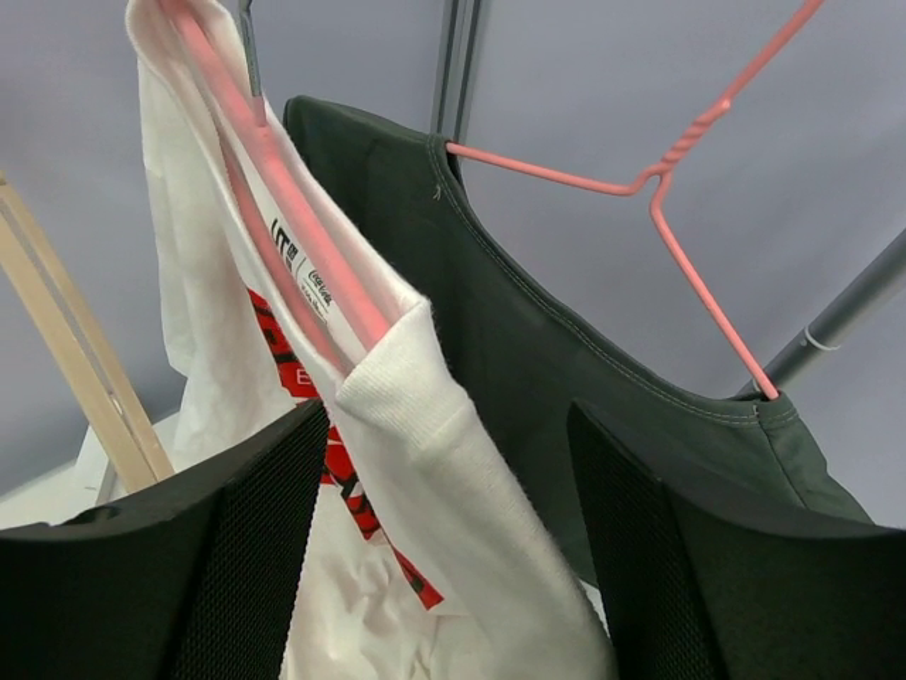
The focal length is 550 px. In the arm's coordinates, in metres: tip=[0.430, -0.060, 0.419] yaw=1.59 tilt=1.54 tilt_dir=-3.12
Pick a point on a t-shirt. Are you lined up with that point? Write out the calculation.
T-shirt: pixel (524, 354)
Spot straight below the gripper: (380, 657)
Gap right in the image ~ 0.053 m
Gap up in the image ~ 0.101 m
Image right, in the arm's axes = (cos(yaw), sin(yaw)) = (cos(1.59), sin(1.59)) = (-0.019, 1.000)
Image up, in the arm's axes = (-sin(yaw), cos(yaw)) = (-1.000, -0.019)
Move = gap right * image right + gap up * image up = 0.053 * (-0.019, 1.000) + 0.101 * (-1.000, -0.019) = (-0.102, 0.051) m
Target = tip + move = (0.430, -0.060) + (-0.102, 0.051) = (0.328, -0.009) m
Distance to move = sqrt((-0.102)**2 + 0.051**2) = 0.114 m
Lined up (within 0.02 m)? 0.114 >= 0.02, so no
